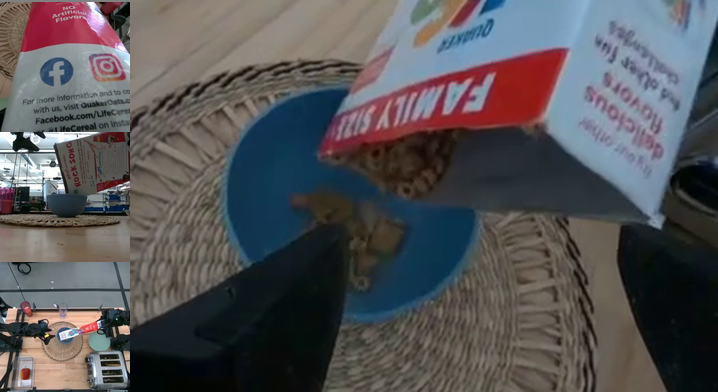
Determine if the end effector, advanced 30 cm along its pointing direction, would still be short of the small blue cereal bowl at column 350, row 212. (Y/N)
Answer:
N
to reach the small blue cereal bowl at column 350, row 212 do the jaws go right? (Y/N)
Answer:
N
